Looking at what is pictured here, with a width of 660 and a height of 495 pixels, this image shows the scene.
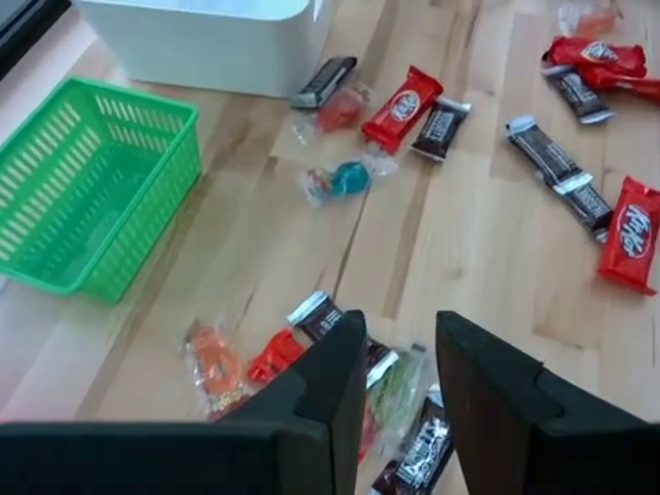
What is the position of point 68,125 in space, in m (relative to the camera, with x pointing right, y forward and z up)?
(-0.195, 0.346, 0.091)

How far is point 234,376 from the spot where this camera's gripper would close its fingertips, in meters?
0.196

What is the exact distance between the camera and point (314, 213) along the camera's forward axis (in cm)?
33.7

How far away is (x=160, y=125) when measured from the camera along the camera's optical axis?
34.0 centimetres

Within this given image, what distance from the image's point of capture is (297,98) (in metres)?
0.393

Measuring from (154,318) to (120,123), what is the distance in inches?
6.26

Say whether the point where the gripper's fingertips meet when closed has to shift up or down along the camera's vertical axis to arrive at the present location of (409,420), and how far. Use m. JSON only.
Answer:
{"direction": "down", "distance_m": 0.083}

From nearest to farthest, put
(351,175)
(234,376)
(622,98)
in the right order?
(234,376) → (351,175) → (622,98)

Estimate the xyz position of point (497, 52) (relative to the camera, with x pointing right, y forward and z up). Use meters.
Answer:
(0.159, 0.414, 0.185)

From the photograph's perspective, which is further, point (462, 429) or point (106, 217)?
point (106, 217)

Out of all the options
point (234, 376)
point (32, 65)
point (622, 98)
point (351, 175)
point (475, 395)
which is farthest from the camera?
point (32, 65)

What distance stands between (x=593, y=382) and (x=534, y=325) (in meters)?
0.049

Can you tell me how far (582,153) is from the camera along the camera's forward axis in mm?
351

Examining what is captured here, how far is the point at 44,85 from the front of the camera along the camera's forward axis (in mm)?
422

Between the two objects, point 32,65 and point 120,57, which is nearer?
point 120,57

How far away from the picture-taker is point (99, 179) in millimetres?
363

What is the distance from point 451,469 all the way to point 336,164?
232 millimetres

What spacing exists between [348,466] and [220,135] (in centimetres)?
34.6

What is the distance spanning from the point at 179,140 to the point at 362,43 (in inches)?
8.60

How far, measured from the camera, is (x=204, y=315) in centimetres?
30.3

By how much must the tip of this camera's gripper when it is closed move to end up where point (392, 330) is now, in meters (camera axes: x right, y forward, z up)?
(0.023, 0.181, -0.034)

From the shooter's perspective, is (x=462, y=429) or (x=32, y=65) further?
(x=32, y=65)

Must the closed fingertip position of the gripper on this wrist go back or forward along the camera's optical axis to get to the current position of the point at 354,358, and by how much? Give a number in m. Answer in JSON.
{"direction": "back", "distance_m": 0.030}

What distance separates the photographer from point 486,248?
314 mm

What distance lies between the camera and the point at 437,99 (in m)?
0.383

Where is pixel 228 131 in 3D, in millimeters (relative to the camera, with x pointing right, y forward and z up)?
(-84, 382, 98)

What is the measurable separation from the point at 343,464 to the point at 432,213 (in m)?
0.279
